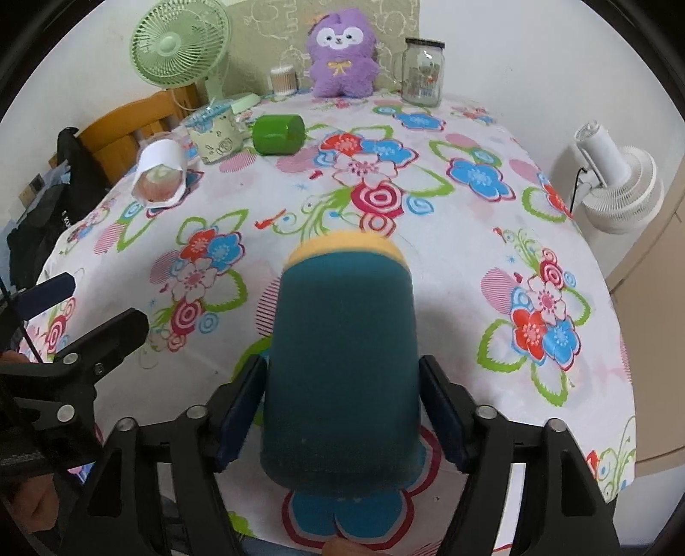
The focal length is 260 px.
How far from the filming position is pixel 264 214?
22.2cm

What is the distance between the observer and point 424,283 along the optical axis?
0.171 meters

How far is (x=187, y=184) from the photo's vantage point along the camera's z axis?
0.901 ft

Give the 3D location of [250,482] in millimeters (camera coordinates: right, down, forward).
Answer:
(-48, 102, 107)

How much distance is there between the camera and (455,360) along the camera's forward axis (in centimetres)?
14.1

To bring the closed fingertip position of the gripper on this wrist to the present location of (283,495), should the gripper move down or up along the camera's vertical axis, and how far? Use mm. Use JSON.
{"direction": "down", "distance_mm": 69}

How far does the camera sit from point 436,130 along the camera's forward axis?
31.7 centimetres

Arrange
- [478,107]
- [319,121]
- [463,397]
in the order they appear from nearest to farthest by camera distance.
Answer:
[463,397] < [319,121] < [478,107]

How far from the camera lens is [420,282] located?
0.564 ft

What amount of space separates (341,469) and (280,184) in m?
0.250

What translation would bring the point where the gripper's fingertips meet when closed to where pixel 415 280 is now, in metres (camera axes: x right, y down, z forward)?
(0.049, -0.044, 0.044)

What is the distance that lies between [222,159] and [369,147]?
195 millimetres

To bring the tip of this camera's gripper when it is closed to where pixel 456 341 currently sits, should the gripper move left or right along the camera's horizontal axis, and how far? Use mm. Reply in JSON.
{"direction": "right", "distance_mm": 69}

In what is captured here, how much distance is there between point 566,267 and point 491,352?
12.9 cm

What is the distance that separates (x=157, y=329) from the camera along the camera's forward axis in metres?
0.162

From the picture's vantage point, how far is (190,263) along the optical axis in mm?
196

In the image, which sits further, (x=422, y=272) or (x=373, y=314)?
(x=422, y=272)

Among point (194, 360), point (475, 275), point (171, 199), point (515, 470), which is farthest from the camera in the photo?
point (171, 199)

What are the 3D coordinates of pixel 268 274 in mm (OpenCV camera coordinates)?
(-52, -12, 183)

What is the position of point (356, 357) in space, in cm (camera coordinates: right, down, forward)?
(0.5, 2.1, 8.4)

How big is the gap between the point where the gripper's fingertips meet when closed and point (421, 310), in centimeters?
6.3

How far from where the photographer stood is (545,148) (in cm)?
48.7

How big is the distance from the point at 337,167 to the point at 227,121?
162 mm

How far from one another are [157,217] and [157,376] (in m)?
0.197

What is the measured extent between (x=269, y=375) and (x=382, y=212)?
0.166 meters

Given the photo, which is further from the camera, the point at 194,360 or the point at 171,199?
the point at 171,199

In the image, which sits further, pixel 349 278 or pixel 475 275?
pixel 475 275
